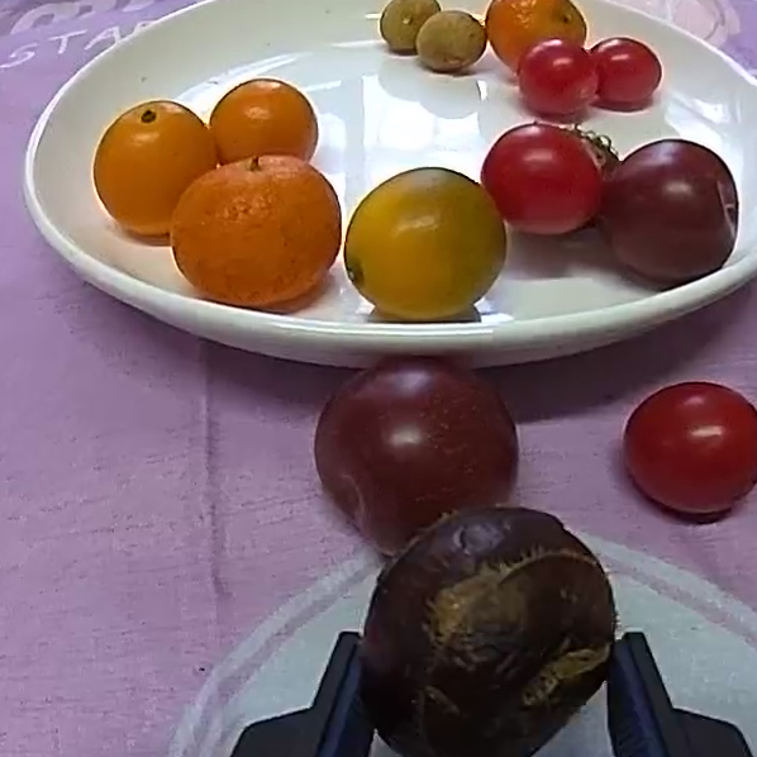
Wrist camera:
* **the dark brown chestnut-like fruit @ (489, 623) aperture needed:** 1.5 inches
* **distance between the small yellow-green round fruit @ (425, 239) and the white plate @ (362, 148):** 4.1 inches
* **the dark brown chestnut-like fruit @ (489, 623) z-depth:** 3.9 inches
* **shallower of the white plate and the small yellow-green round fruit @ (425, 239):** the small yellow-green round fruit
